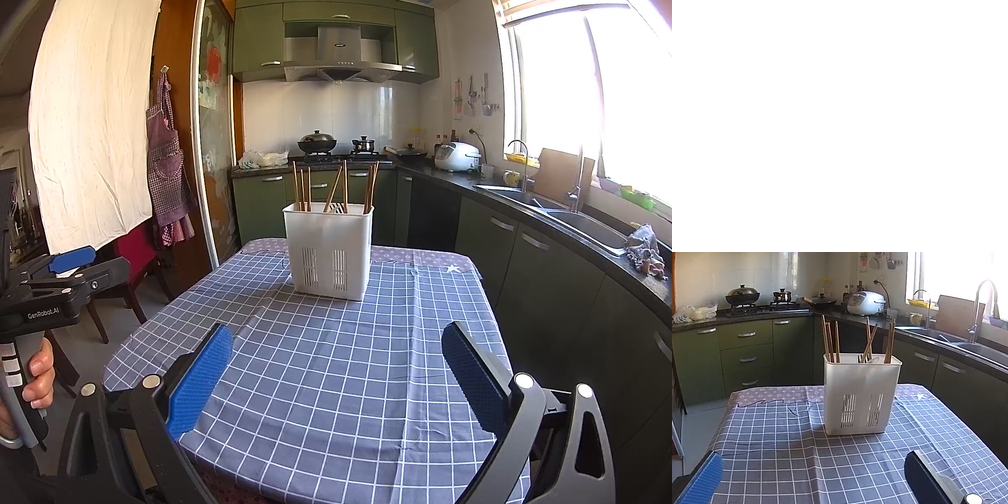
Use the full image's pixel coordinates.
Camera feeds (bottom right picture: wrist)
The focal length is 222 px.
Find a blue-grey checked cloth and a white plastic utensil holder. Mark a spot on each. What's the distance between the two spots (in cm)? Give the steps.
Blue-grey checked cloth: pixel (815, 499), depth ≈ 30.7 cm
White plastic utensil holder: pixel (862, 397), depth ≈ 41.2 cm
Difference across the image ≈ 17.6 cm
Depth difference = 41.2 − 30.7 = 10.5 cm
Distance = √(difference across the image² + depth difference²) = √(17.6² + 10.5²) = 20.5 cm
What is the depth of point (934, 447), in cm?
40.5
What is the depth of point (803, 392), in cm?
63.4
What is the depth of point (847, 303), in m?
2.00
